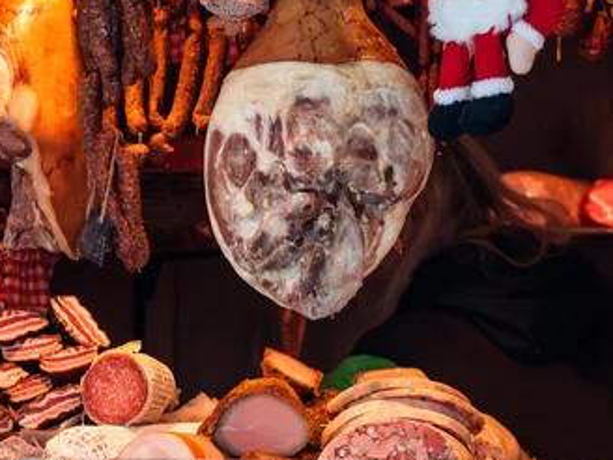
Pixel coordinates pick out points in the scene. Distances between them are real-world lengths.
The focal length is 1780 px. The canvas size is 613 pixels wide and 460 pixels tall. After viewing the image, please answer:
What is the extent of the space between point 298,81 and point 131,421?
5.05 feet

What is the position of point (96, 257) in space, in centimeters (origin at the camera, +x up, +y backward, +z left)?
(-10, -623, 74)

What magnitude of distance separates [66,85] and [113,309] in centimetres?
271

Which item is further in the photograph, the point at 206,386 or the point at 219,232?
the point at 206,386

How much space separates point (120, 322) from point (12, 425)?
2.46 metres

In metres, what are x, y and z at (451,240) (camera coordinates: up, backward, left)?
(-0.05, -8.54, -0.69)

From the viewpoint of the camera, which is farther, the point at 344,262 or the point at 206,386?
the point at 206,386

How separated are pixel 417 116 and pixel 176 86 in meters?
1.27

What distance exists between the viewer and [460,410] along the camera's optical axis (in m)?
5.84

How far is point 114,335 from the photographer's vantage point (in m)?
8.80

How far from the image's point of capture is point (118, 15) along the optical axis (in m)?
6.03

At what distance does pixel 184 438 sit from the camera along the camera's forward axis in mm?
5492

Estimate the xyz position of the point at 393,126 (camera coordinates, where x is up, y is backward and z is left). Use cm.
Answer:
(32, -550, -27)

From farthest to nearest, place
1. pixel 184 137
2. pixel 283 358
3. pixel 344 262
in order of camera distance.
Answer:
pixel 184 137
pixel 283 358
pixel 344 262

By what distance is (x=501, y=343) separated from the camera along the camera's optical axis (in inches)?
336

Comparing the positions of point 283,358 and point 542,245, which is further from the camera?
point 542,245

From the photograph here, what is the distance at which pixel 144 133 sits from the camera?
6.16 m

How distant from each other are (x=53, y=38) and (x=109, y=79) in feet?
1.14

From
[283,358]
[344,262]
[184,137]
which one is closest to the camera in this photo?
[344,262]

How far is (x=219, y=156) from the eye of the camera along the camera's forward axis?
219 inches

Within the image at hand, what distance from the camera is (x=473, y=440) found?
19.9 feet

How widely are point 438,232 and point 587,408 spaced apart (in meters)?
1.09

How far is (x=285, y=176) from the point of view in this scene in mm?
5463
